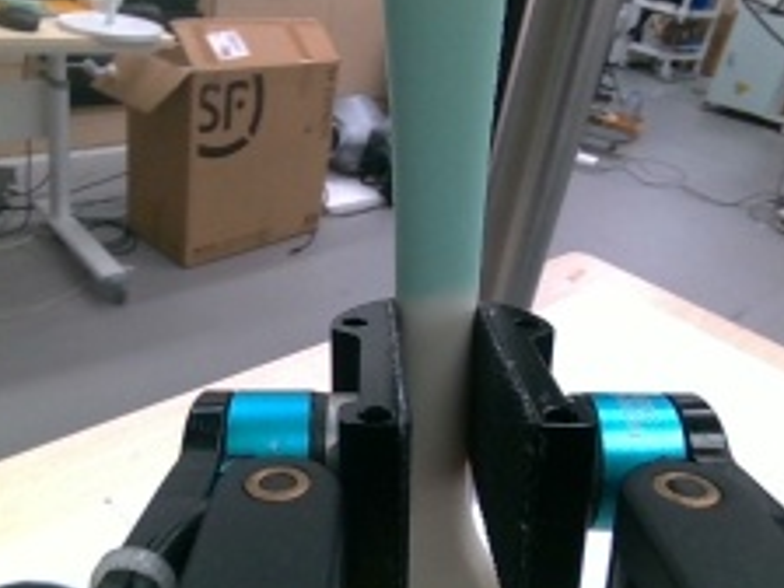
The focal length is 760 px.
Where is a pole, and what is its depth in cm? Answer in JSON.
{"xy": [558, 82], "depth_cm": 16.2}
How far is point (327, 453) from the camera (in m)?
0.08
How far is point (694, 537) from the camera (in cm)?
6.2
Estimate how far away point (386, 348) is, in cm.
9.2
